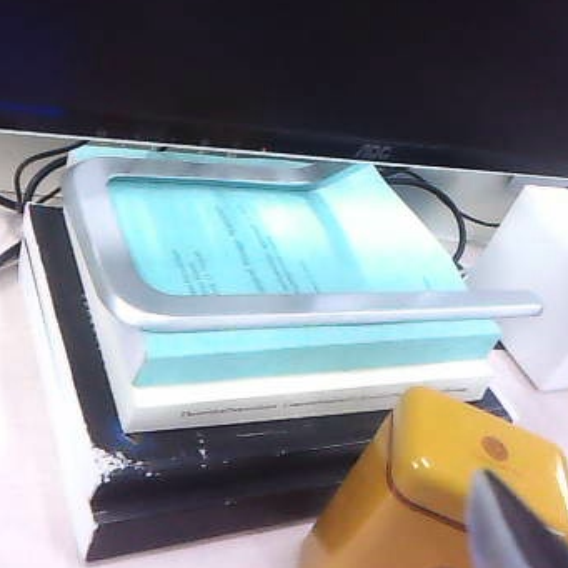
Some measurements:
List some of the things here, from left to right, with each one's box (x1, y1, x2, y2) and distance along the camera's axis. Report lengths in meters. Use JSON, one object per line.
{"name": "black book", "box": [22, 205, 386, 560], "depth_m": 0.381}
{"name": "white book", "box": [83, 280, 491, 433], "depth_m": 0.422}

